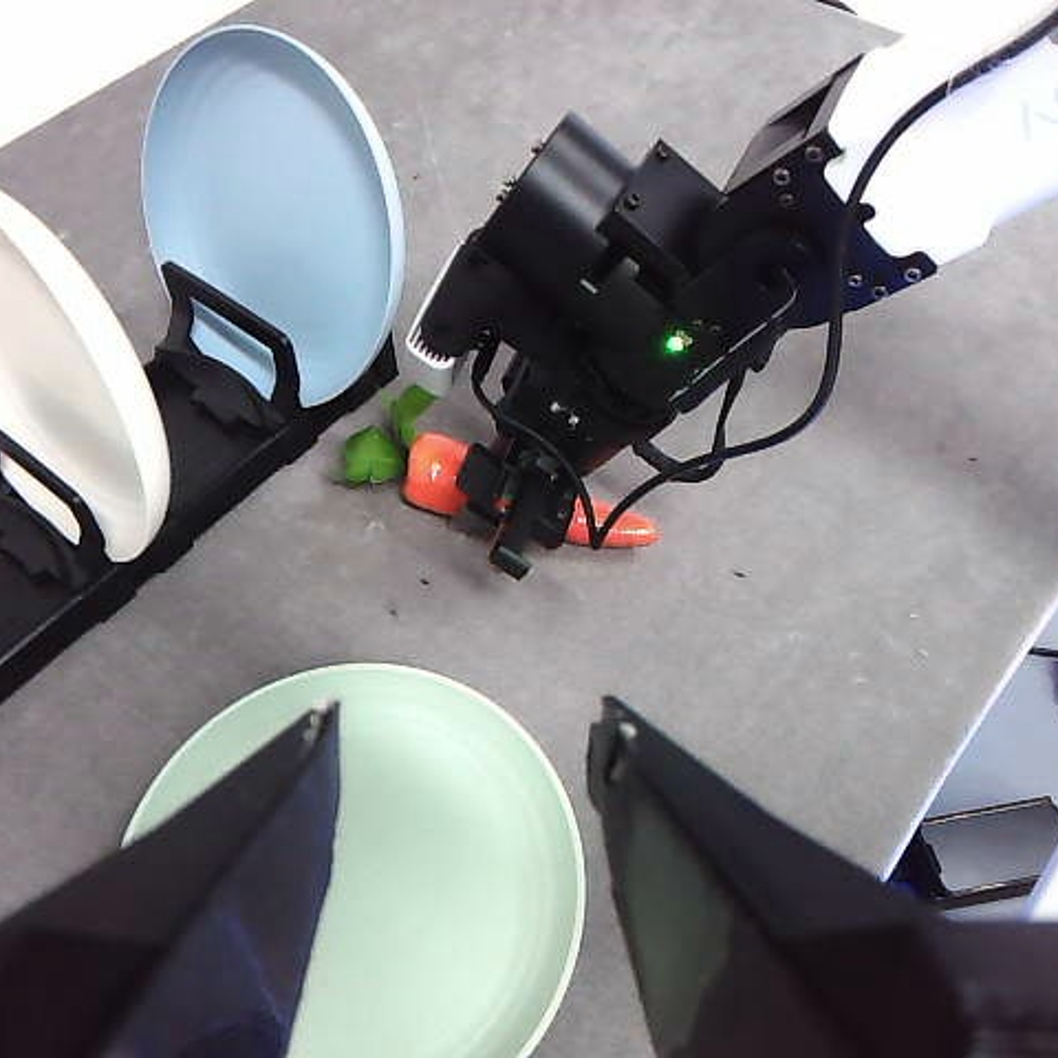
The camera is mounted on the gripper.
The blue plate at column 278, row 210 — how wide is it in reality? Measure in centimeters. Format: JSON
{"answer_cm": 18.2}

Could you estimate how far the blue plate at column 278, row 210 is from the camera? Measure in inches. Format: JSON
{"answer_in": 22.0}

